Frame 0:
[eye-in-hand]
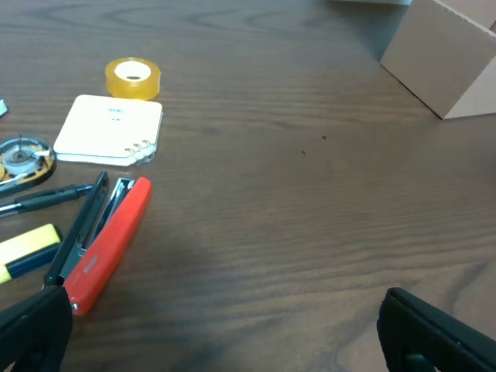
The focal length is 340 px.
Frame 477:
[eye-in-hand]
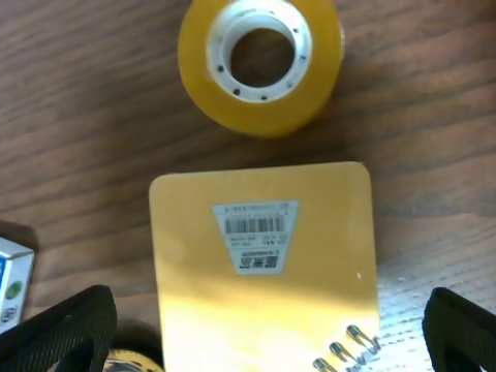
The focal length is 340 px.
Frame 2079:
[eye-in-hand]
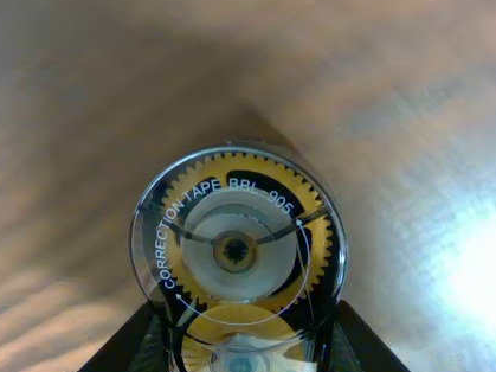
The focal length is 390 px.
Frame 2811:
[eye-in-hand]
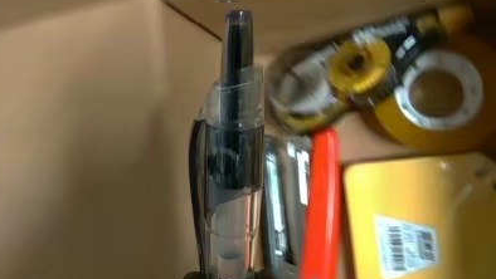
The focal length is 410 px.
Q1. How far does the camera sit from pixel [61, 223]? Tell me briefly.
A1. Depth: 149 millimetres.

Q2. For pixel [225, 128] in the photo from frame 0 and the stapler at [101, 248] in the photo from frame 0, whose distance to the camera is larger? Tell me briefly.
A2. Looks like pixel [225, 128] in the photo from frame 0.

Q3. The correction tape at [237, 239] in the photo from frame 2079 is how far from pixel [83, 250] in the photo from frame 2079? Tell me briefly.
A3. It's about 58 millimetres.

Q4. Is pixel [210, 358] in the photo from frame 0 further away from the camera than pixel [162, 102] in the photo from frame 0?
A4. No.

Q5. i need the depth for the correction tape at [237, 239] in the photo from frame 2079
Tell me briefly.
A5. The correction tape at [237, 239] in the photo from frame 2079 sits about 86 millimetres away.

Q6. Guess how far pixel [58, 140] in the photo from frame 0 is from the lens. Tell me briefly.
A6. It's about 262 millimetres away.

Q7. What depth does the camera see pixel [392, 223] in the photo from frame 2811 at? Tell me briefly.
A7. Depth: 190 millimetres.

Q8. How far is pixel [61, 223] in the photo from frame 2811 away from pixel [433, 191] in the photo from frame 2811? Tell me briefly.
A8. Straight line: 158 millimetres.

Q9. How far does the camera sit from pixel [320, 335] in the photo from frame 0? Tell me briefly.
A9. Maybe 223 millimetres.

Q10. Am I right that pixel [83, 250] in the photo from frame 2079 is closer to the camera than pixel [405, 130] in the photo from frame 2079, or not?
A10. No.

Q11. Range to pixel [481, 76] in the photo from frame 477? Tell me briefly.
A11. 116 millimetres or so.

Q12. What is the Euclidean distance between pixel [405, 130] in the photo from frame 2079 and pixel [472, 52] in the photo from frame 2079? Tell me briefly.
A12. Best guess: 22 millimetres.

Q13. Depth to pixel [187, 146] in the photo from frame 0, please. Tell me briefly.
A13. Estimated at 310 millimetres.

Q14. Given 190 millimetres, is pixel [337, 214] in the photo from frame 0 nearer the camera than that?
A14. No.

